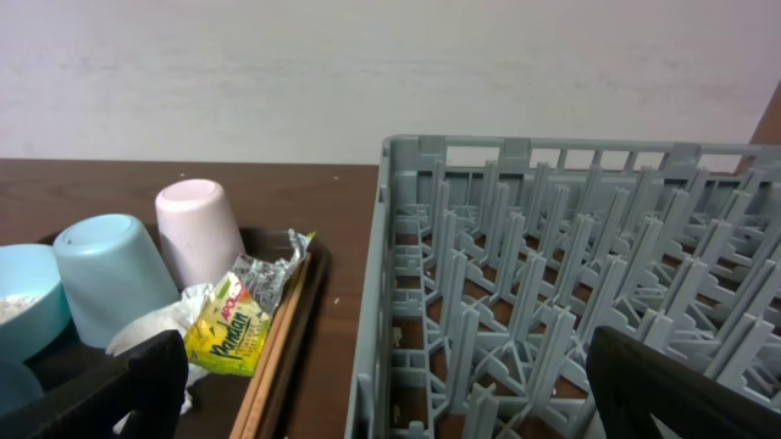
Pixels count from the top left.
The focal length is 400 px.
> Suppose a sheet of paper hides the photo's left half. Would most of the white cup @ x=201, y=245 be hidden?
Yes.
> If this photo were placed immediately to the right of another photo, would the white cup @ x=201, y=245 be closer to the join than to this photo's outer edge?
Yes.
